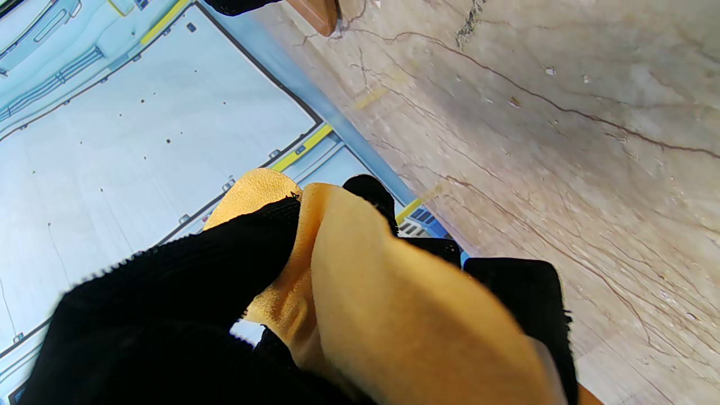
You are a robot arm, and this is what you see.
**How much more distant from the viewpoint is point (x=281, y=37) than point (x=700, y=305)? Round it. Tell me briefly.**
41 cm, approximately.

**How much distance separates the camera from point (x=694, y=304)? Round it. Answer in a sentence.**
I'd say 15 cm.

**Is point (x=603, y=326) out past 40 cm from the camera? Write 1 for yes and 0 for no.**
0

